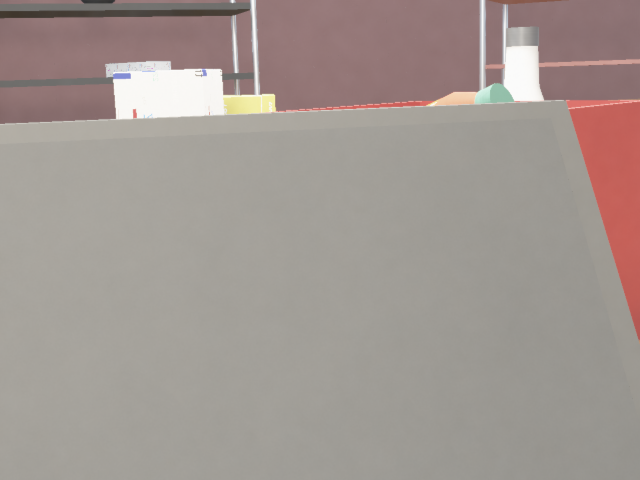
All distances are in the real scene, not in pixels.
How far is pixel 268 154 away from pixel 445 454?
12.1 centimetres

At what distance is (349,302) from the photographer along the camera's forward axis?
0.28 meters

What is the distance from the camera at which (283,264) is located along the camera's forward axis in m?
0.29

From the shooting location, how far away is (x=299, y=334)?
0.907ft

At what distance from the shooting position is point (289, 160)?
302 millimetres

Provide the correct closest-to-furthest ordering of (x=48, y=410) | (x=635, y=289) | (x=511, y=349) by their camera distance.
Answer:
(x=48, y=410)
(x=511, y=349)
(x=635, y=289)

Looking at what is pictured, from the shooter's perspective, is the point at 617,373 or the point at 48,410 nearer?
the point at 48,410

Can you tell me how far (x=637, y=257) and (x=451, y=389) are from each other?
0.35 m

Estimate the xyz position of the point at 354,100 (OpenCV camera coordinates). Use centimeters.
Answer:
(17.6, -71.1, 424.1)

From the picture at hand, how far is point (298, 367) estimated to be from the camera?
0.27m

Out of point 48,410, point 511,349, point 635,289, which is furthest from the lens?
point 635,289

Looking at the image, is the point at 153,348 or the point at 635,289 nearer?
the point at 153,348

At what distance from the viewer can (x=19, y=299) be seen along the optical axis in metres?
0.27

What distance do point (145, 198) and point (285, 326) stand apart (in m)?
0.07

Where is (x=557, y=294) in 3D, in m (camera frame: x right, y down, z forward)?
(0.085, 0.019, 0.297)

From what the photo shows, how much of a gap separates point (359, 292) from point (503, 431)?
0.217 ft

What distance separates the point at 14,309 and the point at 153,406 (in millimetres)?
55

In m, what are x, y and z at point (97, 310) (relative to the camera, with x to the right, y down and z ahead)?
(-0.072, 0.023, 0.269)

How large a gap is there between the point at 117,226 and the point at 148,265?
18 mm

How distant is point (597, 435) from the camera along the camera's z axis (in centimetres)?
27.8

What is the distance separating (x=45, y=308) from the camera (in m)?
0.27

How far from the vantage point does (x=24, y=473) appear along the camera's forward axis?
246 millimetres
